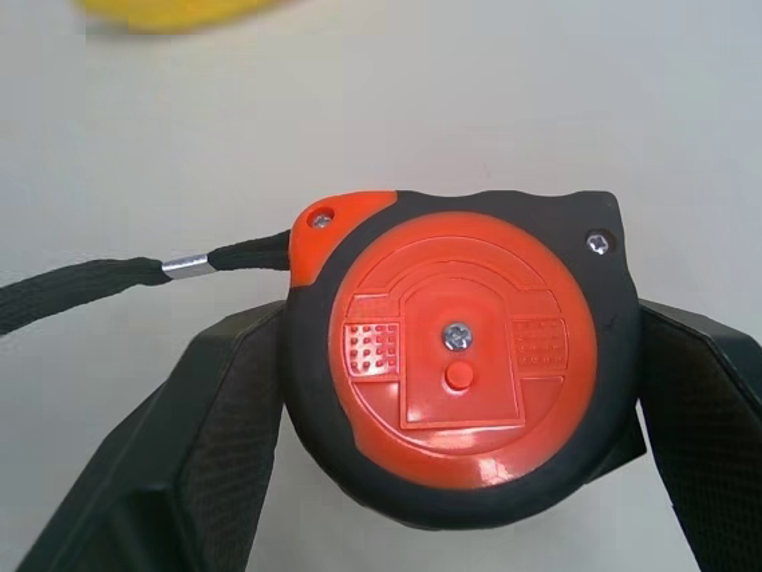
Question: Jaw opening for the orange-black tape measure located at [460, 387]?
Answer: I'd put it at 5.5 cm.

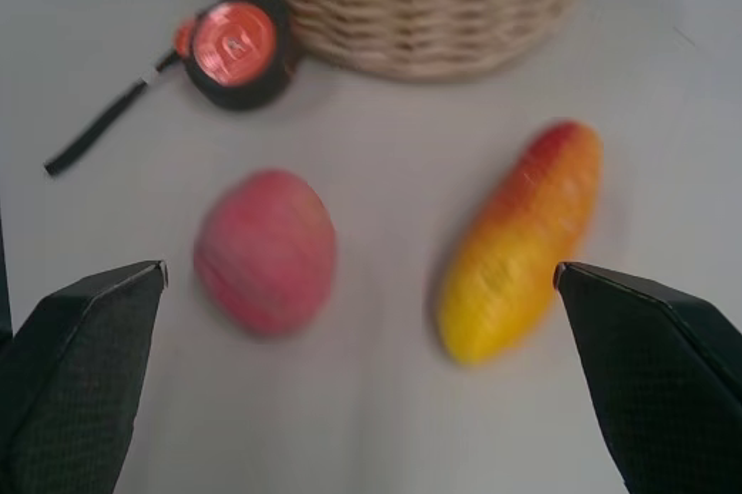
Question: Jaw opening for the peach?
Answer: I'd put it at 5.9 cm.

